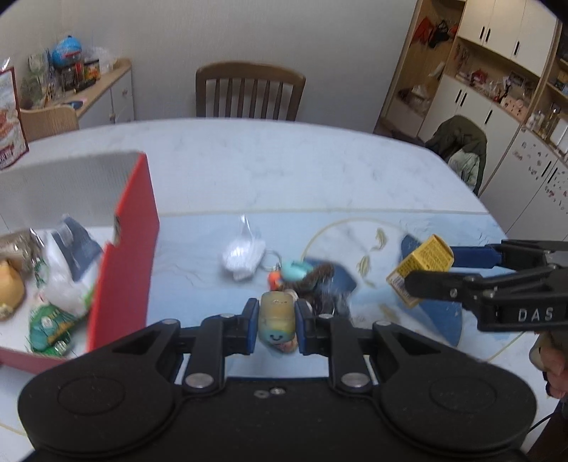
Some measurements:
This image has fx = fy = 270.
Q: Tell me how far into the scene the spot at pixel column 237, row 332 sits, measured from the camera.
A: The z-distance from the camera to the spot at pixel column 237, row 332 is 3.9 inches.
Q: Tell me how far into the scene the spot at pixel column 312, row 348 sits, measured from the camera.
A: The z-distance from the camera to the spot at pixel column 312, row 348 is 3.9 inches.
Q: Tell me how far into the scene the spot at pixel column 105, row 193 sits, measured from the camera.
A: The z-distance from the camera to the spot at pixel column 105, row 193 is 9.9 inches.
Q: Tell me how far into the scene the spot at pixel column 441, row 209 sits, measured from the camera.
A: The z-distance from the camera to the spot at pixel column 441, row 209 is 17.6 inches.
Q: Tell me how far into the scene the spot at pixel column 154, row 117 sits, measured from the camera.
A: The z-distance from the camera to the spot at pixel column 154, row 117 is 39.8 inches.
